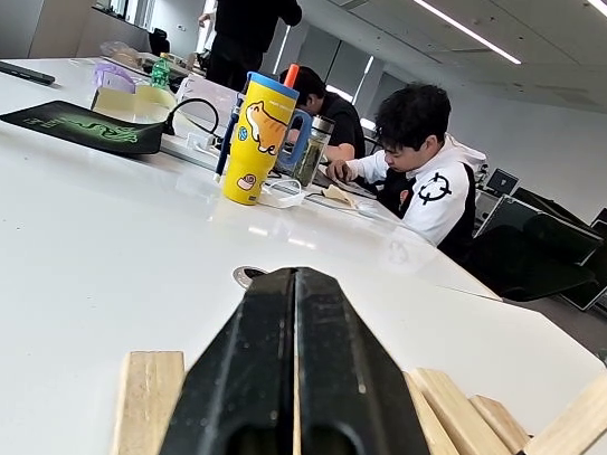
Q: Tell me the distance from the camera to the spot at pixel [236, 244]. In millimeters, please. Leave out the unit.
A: 447
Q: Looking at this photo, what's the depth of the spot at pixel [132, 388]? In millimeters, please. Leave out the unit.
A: 178
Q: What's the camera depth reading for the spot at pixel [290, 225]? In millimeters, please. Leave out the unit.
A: 605
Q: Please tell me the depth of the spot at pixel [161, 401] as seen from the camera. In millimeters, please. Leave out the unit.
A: 178
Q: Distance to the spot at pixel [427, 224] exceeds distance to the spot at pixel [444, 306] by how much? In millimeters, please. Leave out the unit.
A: 522
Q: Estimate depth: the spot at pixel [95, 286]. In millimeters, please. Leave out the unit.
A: 267
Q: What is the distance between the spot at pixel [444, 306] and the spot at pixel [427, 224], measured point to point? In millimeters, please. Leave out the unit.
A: 562
